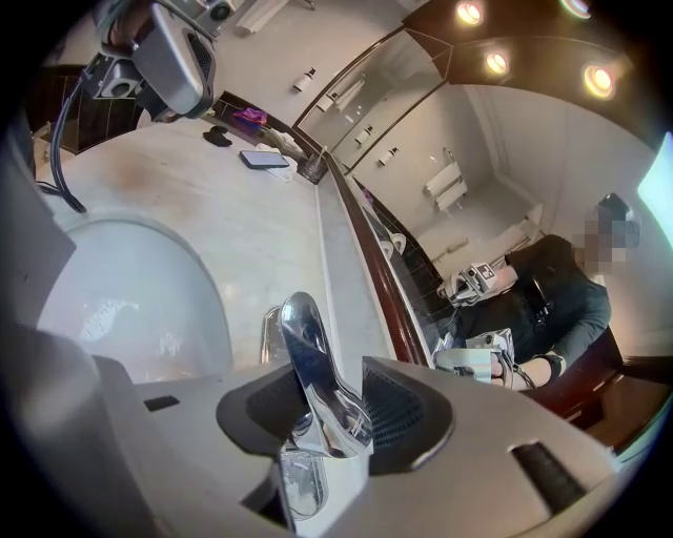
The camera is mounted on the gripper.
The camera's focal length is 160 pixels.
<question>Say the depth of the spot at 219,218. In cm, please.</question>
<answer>I'd estimate 22.8 cm.</answer>
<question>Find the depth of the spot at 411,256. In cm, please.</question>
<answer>171.2 cm, roughly.</answer>
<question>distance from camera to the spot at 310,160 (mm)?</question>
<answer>That's 681 mm.</answer>
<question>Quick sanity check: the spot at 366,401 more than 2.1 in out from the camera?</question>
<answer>yes</answer>
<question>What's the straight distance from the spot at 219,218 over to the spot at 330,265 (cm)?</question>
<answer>About 23.3 cm apart.</answer>
